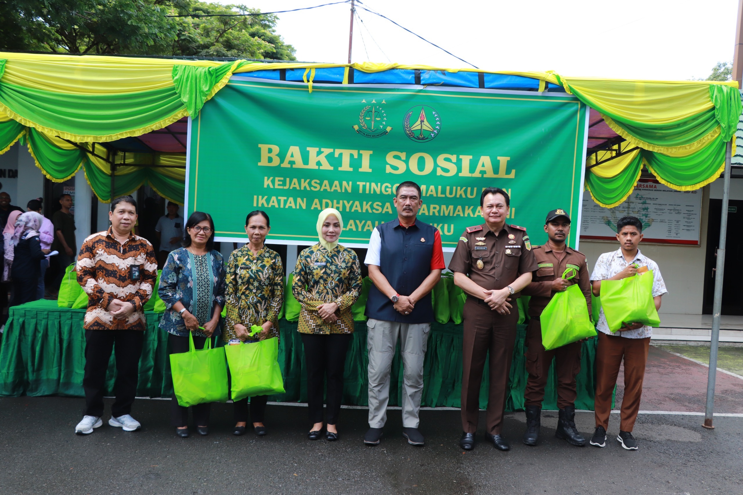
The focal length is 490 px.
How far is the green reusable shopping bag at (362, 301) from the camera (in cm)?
407.8
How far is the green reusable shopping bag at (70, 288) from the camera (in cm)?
415.6
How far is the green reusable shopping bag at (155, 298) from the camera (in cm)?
420.7
